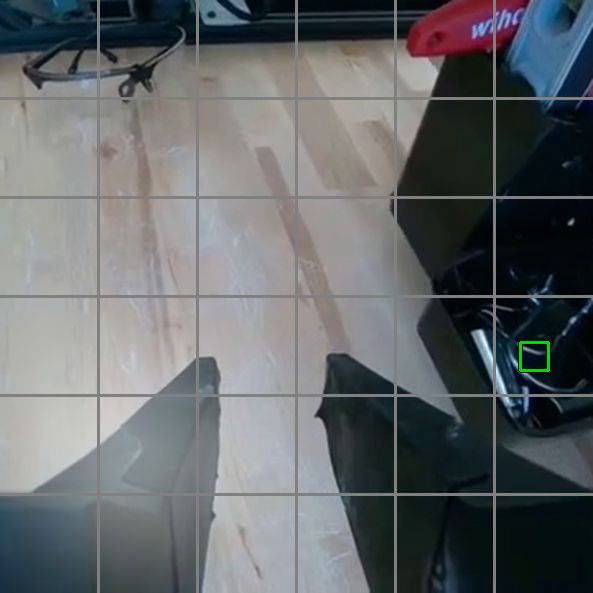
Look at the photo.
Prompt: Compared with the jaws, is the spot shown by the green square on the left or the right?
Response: Right

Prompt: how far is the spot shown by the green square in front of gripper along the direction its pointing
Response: Approx. 0.150 m

